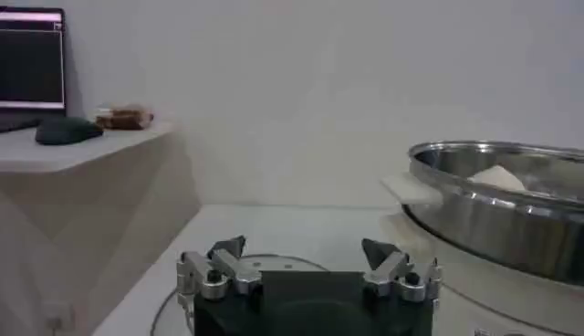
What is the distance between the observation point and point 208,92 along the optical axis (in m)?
0.717

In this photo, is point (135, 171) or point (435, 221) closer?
point (435, 221)

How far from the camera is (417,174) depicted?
1.199 feet

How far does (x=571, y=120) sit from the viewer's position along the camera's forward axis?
661 mm

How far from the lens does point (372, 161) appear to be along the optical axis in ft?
2.375

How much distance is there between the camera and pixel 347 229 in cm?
65.4

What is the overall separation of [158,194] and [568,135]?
0.990 meters

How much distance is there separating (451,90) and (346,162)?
0.281 m

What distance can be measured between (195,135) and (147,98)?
0.481 ft

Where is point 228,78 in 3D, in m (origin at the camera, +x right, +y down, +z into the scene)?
(-0.144, -0.209, 0.705)

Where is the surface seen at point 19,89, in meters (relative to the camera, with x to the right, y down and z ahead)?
(-0.644, -0.187, 0.713)

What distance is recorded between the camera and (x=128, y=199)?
2.646 feet

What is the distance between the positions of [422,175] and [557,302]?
6.49 inches

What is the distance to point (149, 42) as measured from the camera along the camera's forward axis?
697 millimetres

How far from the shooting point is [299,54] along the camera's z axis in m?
0.676

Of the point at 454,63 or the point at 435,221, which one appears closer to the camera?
the point at 435,221

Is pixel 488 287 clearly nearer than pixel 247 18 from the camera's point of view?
Yes
